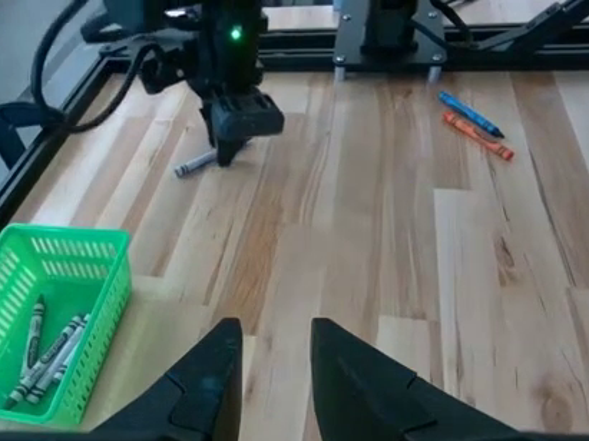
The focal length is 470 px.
- Is it false that the grey crayon at (49, 357) sits left of the photo's centre?
= no
- Is there more horizontal room between the grey crayon at (49, 357) and the right edge of the photo than between it and the left edge?
= yes
